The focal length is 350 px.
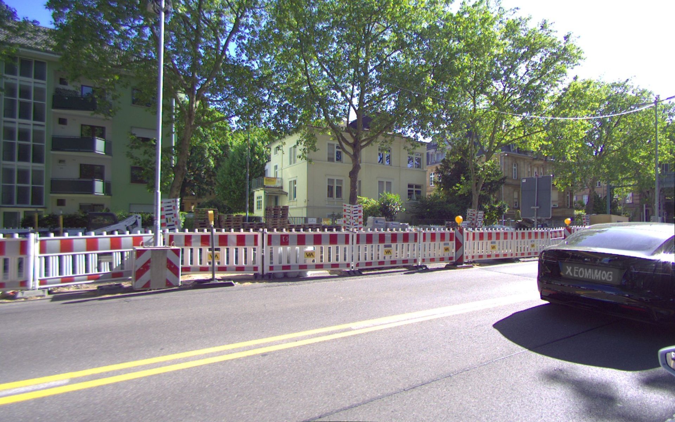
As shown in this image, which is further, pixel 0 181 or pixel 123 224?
pixel 0 181

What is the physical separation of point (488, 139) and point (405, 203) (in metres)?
10.5

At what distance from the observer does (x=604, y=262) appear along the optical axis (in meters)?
4.38

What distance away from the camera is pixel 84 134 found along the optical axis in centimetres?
2518

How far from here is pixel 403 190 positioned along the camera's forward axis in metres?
37.6

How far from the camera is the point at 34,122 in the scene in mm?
23023

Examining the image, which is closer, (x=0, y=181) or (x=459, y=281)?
(x=459, y=281)

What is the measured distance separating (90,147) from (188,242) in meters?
23.6

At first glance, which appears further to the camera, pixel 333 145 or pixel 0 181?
pixel 333 145

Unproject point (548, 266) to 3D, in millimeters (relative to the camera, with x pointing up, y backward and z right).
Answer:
(-690, -4668, 2815)

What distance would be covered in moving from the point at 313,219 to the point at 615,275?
2362 cm

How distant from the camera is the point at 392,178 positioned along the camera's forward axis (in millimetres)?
36823

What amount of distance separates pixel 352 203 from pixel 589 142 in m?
33.7

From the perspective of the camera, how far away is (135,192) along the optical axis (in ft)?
84.7

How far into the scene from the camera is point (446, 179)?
37.4 meters

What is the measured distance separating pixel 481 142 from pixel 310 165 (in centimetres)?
1785

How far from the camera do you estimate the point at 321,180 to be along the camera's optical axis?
34.1 meters

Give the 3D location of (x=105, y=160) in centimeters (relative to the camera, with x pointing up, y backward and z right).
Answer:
(378, -2583, -1746)

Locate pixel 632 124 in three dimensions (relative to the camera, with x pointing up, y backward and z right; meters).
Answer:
(9.11, -36.83, 31.10)

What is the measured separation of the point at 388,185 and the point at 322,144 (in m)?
8.22

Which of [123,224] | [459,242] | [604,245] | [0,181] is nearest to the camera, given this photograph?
[604,245]

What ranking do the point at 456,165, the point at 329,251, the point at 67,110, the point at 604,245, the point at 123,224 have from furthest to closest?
1. the point at 456,165
2. the point at 67,110
3. the point at 329,251
4. the point at 123,224
5. the point at 604,245

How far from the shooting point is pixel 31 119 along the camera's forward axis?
75.0 ft
